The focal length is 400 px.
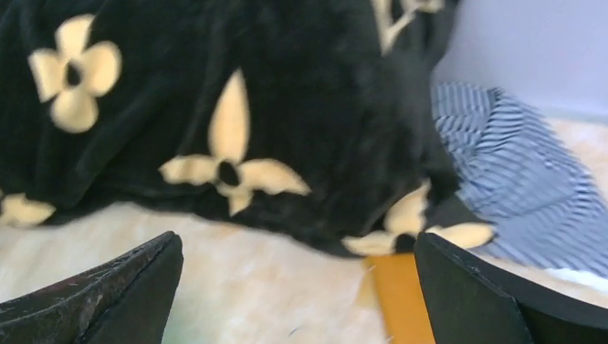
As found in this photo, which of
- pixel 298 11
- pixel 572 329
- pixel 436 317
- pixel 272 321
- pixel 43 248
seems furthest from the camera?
pixel 43 248

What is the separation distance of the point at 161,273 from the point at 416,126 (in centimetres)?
30.5

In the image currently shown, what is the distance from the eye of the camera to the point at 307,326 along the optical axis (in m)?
0.401

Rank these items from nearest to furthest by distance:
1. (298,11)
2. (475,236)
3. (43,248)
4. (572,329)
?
(572,329) < (298,11) < (475,236) < (43,248)

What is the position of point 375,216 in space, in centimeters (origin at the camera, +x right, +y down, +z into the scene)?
(7.1, 4.4, 38.9)

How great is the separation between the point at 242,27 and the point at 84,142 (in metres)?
0.203

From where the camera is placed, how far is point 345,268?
0.428 metres

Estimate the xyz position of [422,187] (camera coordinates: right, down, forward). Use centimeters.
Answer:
(11.9, 1.6, 39.4)

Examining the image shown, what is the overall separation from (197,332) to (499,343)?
1.269 feet

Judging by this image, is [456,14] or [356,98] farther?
[456,14]

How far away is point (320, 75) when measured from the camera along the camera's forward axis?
346 mm

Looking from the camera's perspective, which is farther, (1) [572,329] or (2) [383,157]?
(2) [383,157]

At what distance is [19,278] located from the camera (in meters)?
0.480

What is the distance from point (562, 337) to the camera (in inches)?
2.53

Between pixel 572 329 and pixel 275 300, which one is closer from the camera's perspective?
pixel 572 329

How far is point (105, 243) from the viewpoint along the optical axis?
0.491m

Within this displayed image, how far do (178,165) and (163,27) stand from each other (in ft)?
0.424

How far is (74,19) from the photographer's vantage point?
0.381 meters

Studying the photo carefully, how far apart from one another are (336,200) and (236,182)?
4.00 inches

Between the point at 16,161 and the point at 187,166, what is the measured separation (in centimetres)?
20.6

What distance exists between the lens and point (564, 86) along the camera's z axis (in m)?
0.484

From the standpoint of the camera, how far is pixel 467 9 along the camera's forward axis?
1.484 feet

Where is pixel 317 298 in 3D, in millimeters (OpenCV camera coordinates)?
(14, 135, 415)
